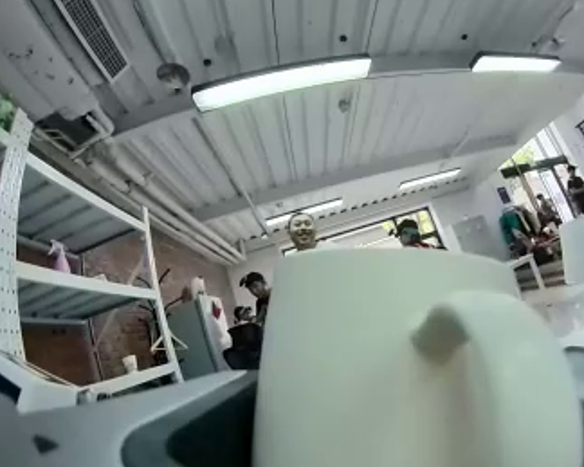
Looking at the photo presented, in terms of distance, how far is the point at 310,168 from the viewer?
365.9cm

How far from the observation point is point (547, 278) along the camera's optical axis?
3.27 metres

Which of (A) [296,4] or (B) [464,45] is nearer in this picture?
(A) [296,4]

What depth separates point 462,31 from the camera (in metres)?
1.77

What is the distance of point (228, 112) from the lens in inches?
94.88

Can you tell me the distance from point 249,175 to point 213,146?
2.516 feet

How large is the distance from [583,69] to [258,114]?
4134 millimetres

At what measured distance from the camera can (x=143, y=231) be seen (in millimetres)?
1728

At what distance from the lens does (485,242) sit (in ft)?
14.92

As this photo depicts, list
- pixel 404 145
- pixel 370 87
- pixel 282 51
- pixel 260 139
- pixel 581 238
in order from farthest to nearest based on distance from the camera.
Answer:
pixel 404 145 > pixel 260 139 > pixel 370 87 > pixel 282 51 > pixel 581 238

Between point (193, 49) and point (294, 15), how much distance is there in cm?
71.6

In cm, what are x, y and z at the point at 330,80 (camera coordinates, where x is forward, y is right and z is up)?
(177.0, 22.0, 106.8)

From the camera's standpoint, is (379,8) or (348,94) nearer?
(379,8)

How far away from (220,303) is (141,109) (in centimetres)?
186.6

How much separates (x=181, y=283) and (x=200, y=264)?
33.43 inches

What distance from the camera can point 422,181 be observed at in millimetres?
3907

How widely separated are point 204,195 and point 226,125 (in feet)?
4.34

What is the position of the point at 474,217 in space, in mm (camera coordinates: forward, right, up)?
(4727, 3687, 366)

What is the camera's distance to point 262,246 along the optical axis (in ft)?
17.22

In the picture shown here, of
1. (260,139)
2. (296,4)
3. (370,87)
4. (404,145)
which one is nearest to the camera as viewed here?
(296,4)

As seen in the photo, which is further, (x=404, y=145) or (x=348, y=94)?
(x=404, y=145)

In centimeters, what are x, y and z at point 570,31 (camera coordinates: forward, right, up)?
(153.2, 275.2, 231.1)

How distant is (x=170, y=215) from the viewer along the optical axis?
309.2 cm
